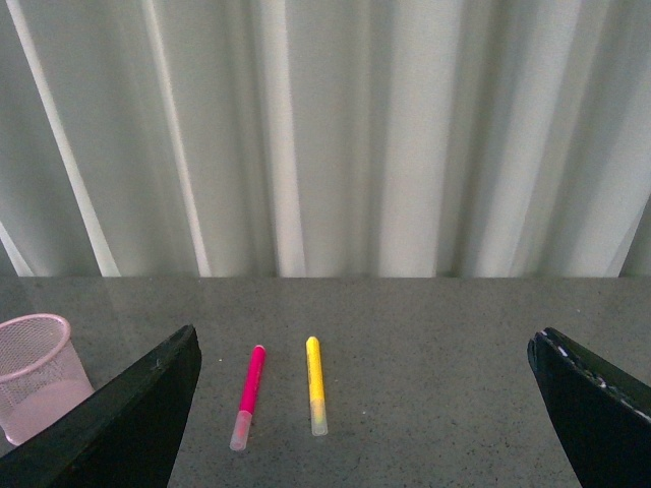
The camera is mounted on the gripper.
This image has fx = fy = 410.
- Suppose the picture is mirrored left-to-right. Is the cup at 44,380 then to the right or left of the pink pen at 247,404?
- right
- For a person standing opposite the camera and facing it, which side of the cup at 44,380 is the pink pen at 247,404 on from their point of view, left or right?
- left
